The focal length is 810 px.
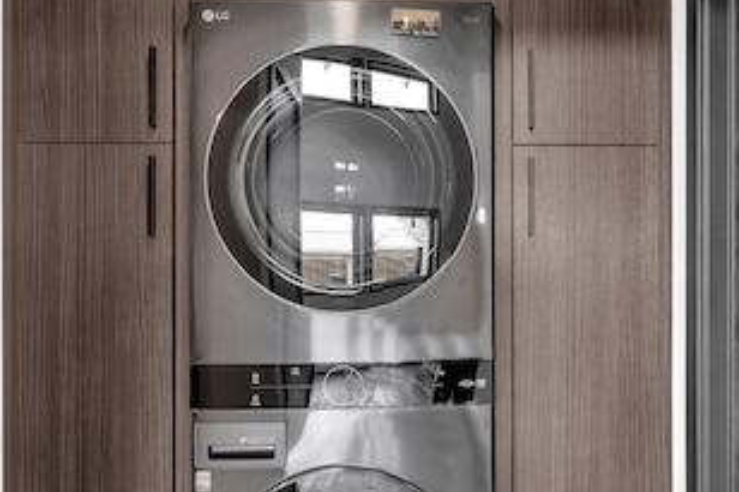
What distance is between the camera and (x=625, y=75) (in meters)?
1.89

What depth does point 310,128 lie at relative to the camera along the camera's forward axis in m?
1.88

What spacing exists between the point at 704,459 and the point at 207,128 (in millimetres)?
1338

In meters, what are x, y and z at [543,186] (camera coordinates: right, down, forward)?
(0.41, -0.14, 1.89)

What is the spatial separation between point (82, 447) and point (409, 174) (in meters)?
0.99

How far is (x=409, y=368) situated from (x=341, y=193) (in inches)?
17.1

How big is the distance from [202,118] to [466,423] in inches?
36.6

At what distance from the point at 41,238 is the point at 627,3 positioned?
4.83 feet

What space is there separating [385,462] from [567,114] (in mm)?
918

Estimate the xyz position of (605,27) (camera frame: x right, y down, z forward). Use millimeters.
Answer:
(561, -516, 1891)

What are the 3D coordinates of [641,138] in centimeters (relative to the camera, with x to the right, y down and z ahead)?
(65, -26, 188)

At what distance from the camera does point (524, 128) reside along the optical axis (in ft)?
6.20

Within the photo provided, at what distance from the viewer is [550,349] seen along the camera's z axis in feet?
6.18

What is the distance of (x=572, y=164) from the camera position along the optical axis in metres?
1.89

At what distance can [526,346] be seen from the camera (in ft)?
6.18

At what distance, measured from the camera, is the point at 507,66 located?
190 centimetres

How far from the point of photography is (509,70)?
1903 millimetres

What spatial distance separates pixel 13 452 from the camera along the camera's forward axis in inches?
75.8
